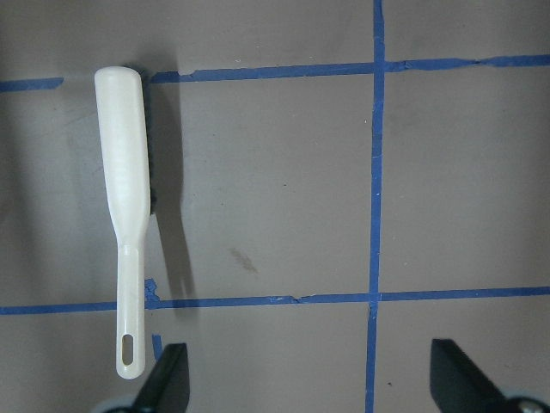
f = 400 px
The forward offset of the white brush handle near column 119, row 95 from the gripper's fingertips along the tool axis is 7.4 in.
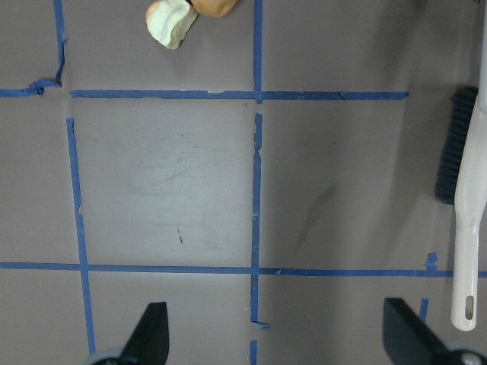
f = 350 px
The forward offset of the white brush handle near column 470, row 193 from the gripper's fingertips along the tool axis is 9.6 in.
